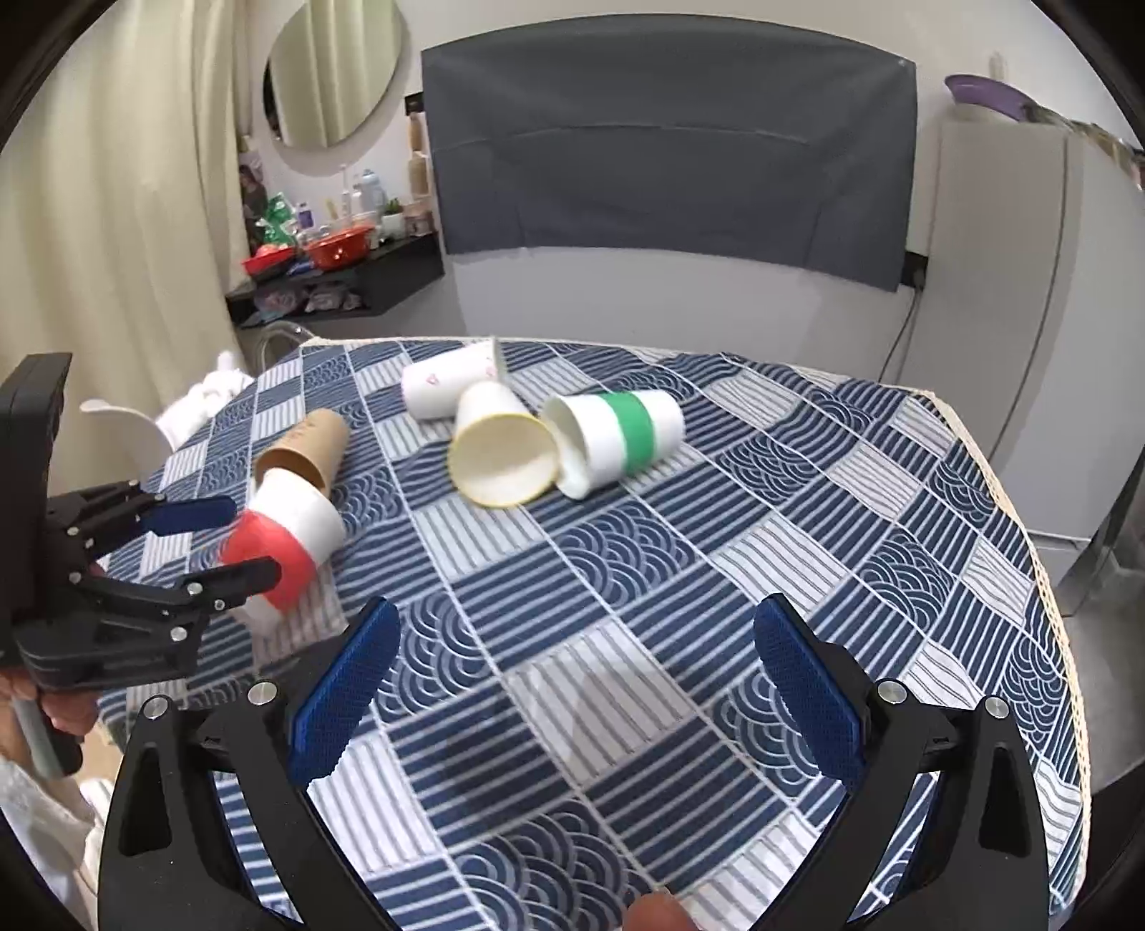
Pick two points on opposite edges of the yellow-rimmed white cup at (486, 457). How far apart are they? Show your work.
Real size ≈ 7.3 cm
Edge pixels: (456, 486), (532, 415)
Size in the image = √((532 − 456)² + (486 − 415)²) = 104 px
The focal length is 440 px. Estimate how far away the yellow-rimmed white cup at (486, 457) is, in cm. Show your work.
Depth = focal length × real size ÷ size in the image = 440 × 7.3 ÷ 104 = 30.9 cm
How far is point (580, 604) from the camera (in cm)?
25.4
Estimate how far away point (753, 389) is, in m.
0.42
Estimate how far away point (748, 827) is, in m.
0.14
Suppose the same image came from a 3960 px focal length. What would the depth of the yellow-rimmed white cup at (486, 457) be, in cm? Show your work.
Depth = focal length × real size ÷ size in the image = 3960 × 7.3 ÷ 104 = 278.0 cm
